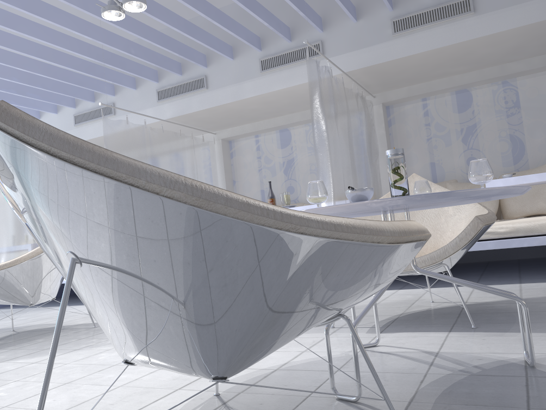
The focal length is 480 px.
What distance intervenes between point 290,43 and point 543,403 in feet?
14.4

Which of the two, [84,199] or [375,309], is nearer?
[84,199]

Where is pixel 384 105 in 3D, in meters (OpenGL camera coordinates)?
(1.30, 1.16, -5.63)

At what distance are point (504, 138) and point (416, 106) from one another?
3.30 feet

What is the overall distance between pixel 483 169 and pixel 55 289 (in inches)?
116

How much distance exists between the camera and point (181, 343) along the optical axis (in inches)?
35.0

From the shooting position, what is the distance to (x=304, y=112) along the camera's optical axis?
5.97 m

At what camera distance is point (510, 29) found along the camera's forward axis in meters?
4.06

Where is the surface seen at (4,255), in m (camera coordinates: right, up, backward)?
(-3.33, -0.62, -5.97)

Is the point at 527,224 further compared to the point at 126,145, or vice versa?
the point at 126,145

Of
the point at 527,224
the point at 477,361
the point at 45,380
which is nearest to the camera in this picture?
the point at 45,380

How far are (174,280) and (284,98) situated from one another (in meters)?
4.73

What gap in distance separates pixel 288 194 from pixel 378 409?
3784 millimetres

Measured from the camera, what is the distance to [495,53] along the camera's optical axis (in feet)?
15.2

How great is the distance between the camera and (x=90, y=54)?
15.8ft

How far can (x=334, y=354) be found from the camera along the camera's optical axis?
1853 mm

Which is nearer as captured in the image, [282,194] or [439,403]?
[439,403]

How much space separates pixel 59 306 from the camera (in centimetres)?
515

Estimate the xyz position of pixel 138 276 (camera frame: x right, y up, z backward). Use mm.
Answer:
(-235, -125, -843)

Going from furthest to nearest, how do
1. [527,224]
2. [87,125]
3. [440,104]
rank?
[87,125], [440,104], [527,224]

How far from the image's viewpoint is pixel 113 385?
1742mm

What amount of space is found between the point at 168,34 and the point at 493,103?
148 inches

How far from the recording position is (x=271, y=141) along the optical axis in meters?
6.40
